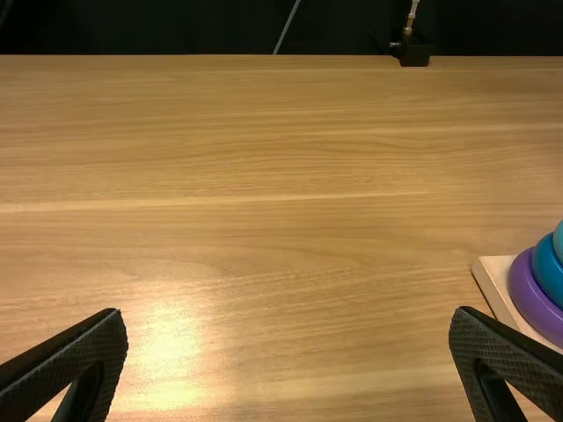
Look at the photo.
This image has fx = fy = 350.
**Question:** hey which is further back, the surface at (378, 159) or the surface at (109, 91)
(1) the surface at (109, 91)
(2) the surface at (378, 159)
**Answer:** 1

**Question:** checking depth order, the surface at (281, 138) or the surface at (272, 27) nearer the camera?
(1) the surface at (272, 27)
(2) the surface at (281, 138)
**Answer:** 2

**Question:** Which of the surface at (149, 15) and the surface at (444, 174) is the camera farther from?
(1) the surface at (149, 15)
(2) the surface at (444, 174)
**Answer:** 1

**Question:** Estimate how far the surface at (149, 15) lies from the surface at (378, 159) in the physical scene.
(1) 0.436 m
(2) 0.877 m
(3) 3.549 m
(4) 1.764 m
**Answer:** 1

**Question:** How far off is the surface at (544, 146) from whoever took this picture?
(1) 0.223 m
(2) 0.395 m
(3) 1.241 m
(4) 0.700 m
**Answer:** 2

